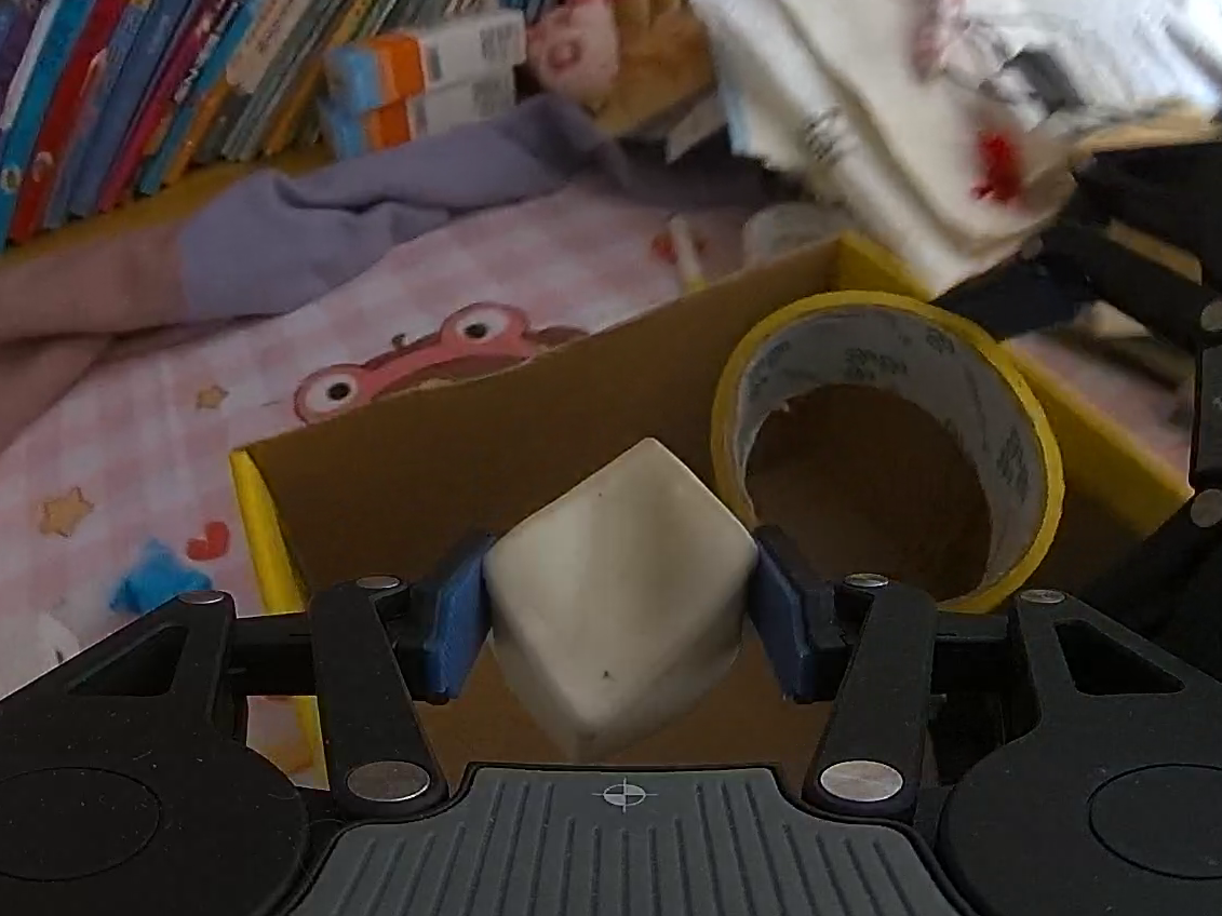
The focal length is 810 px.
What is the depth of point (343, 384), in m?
0.418
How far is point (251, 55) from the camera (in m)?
0.520
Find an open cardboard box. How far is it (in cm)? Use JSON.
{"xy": [453, 459], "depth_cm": 26.0}
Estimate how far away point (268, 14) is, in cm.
50.9
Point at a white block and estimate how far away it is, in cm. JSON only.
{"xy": [620, 594], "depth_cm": 12.7}
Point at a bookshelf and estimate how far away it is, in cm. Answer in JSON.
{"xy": [193, 81], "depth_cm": 50.5}
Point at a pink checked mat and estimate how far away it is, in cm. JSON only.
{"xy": [118, 427], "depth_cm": 39.0}
